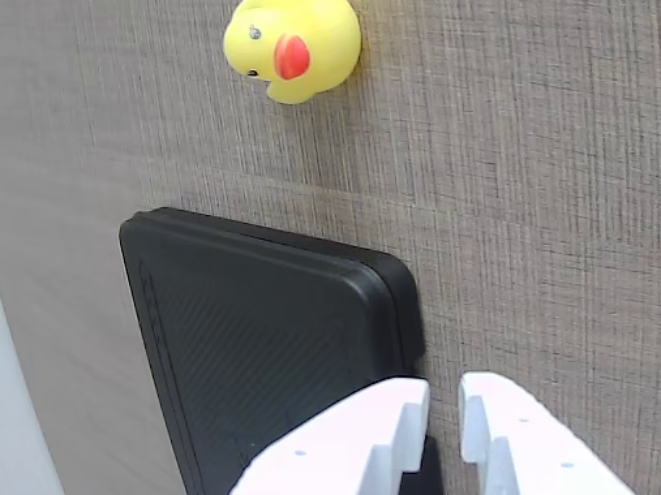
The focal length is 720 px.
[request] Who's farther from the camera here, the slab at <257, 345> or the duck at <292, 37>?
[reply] The slab is deeper.
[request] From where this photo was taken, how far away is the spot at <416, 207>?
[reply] Roughly 170 mm.
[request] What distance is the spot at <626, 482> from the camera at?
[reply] I'd say 160 mm.
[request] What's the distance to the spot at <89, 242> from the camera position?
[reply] Roughly 262 mm from the viewpoint.
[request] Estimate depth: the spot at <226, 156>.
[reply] Roughly 202 mm from the viewpoint.
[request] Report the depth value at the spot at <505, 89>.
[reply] Depth: 146 mm.
